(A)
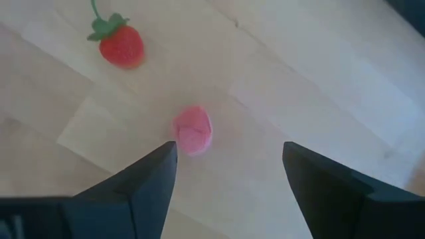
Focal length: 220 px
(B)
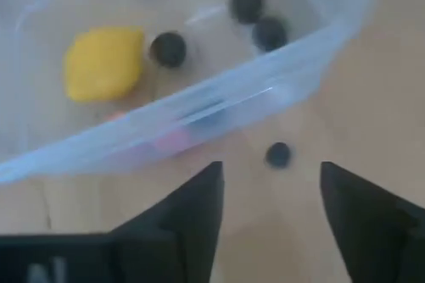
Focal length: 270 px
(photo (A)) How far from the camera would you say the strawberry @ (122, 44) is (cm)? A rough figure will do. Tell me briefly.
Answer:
14 centimeters, roughly.
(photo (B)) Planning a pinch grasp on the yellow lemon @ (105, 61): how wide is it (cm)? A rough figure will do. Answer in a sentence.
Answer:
That'd be about 6 centimeters.
